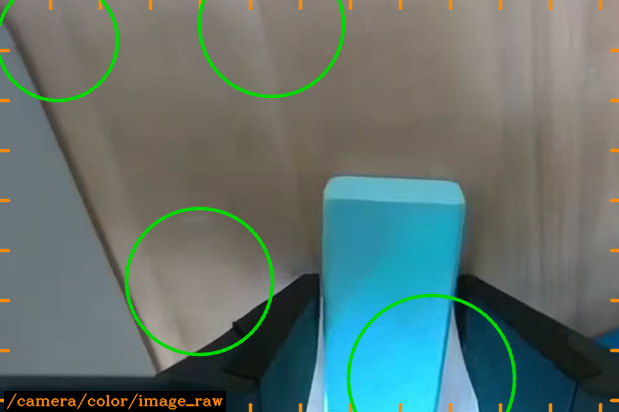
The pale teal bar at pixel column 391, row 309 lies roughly 0.013 meters from the fingertips.
